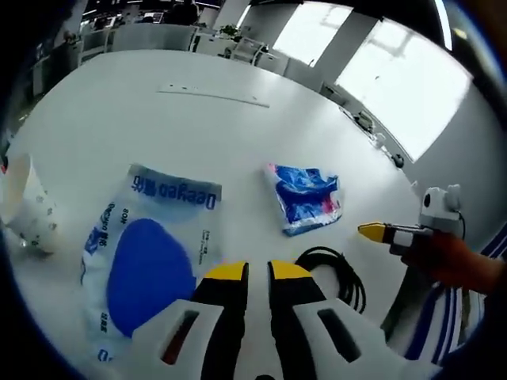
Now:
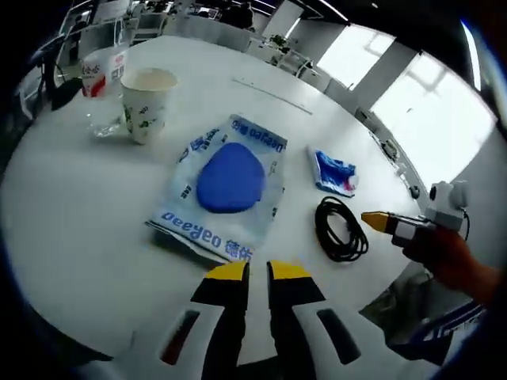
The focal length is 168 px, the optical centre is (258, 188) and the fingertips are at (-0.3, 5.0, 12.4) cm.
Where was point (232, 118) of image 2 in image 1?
[132, 173]
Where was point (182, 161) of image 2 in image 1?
[83, 281]
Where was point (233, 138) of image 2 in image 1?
[136, 210]
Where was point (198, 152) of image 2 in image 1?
[98, 254]
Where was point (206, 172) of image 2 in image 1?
[112, 288]
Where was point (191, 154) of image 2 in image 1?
[89, 267]
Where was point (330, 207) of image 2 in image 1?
[313, 259]
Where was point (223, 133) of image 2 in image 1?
[121, 208]
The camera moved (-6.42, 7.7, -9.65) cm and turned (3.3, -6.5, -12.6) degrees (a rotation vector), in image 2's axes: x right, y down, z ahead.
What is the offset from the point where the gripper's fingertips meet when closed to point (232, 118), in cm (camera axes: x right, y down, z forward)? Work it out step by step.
Same point in image 1: (132, 173)
Lens distortion: too large to triangulate
Depth by eye ≈ 24.5 cm
Right of the camera ≈ -4.0 cm
Down from the camera ≈ -11.1 cm
From the fingertips = (right, down, depth) − fingertips = (-4.0, -11.1, 24.5) − (-0.3, 5.0, 12.4) = (-3.7, -16.1, 12.1) cm
Between the fingers? no
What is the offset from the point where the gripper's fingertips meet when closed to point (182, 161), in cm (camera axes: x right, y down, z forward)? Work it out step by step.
Same point in image 1: (83, 281)
Lens distortion: too large to triangulate
Depth by eye ≈ 16.9 cm
Right of the camera ≈ -8.3 cm
Down from the camera ≈ -3.0 cm
From the fingertips = (right, down, depth) − fingertips = (-8.3, -3.0, 16.9) − (-0.3, 5.0, 12.4) = (-8.0, -8.0, 4.5) cm
Between the fingers? no
